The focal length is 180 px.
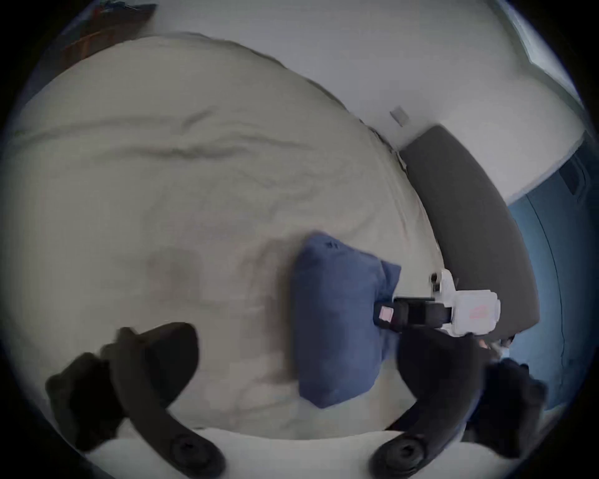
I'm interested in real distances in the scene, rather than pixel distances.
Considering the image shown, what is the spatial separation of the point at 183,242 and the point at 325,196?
233 mm

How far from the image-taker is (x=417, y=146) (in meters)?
1.066

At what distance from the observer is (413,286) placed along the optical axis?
15.24 inches

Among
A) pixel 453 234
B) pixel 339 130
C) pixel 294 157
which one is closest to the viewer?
pixel 294 157

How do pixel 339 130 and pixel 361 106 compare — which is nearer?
pixel 339 130

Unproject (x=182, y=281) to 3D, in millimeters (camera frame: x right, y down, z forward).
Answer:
(-101, 35, 129)

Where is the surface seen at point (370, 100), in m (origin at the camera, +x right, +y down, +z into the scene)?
(0.490, -0.966, 0.916)

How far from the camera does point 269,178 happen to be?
0.779ft

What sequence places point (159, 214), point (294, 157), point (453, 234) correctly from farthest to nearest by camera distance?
point (453, 234), point (294, 157), point (159, 214)

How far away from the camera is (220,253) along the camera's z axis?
0.158 meters

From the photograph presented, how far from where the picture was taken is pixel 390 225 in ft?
1.419

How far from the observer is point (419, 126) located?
1005mm

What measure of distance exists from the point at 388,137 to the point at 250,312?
60.74 inches

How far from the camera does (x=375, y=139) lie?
3.214ft

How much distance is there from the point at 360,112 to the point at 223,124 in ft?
3.937

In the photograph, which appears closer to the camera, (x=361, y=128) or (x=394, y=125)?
(x=361, y=128)

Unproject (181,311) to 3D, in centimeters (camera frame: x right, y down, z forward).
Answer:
(-9.9, 6.0, 12.0)

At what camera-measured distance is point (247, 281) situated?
0.540 feet

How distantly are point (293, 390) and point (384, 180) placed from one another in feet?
2.192

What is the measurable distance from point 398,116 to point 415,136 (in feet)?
0.810

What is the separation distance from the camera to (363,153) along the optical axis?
58.4 centimetres

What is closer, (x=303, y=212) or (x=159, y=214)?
(x=159, y=214)

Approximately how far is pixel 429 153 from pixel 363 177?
3.377 feet
